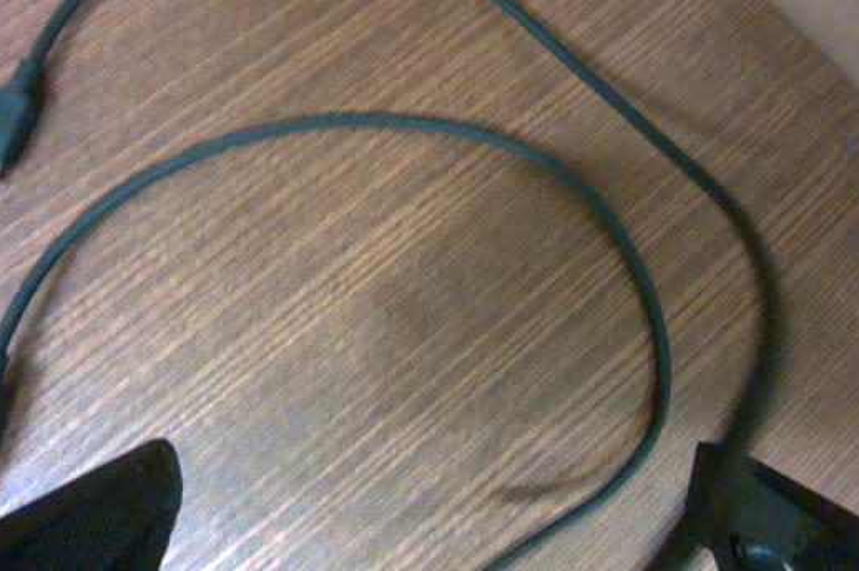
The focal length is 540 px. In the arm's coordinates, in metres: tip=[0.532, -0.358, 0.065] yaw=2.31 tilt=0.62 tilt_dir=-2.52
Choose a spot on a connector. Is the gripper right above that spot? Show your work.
Connector: at (10, 115)
Spot straight below the gripper: (425, 430)
Error right in the image ≈ -0.130 m
Error up in the image ≈ 0.094 m
Image right, in the arm's axes = (cos(yaw), sin(yaw)) = (cos(2.31), sin(2.31)) = (-0.674, 0.739)
Image up, in the arm's axes = (-sin(yaw), cos(yaw)) = (-0.739, -0.674)
Move = error right * image right + error up * image up = -0.130 * (-0.674, 0.739) + 0.094 * (-0.739, -0.674) = (0.018, -0.159) m
Target = tip + move = (0.532, -0.358) + (0.018, -0.159) = (0.550, -0.517) m
Distance to move = sqrt(0.018^2 + (-0.159)^2) = 0.160 m
Lined up (within 0.02 m)? 0.160 >= 0.02, so no
